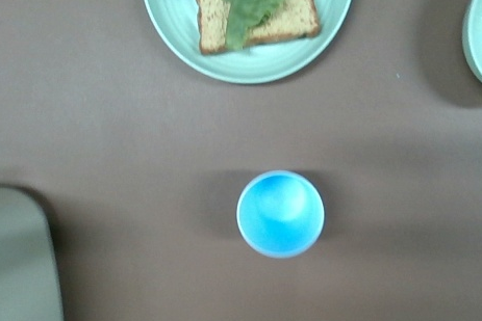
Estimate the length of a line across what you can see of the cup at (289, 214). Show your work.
Real size ≈ 8.1 cm
Endpoints: (236, 214), (324, 214)
Apparent size = 324 - 236 = 88 px
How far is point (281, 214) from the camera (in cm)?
43.6
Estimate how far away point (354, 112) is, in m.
0.414
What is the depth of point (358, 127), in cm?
41.7
